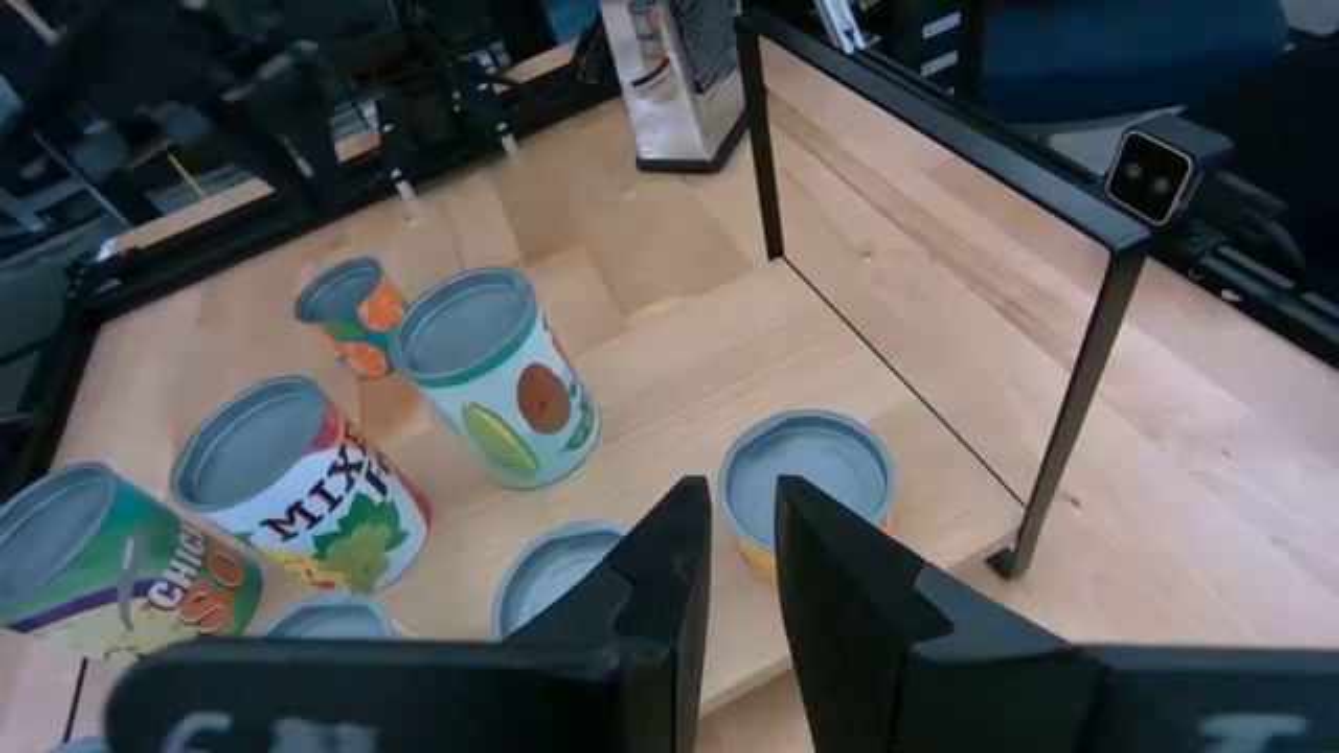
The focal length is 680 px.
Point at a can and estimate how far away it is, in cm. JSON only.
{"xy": [291, 486], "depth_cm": 25.2}
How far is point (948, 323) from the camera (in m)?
0.39
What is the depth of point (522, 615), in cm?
24.8
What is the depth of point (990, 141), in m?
0.19
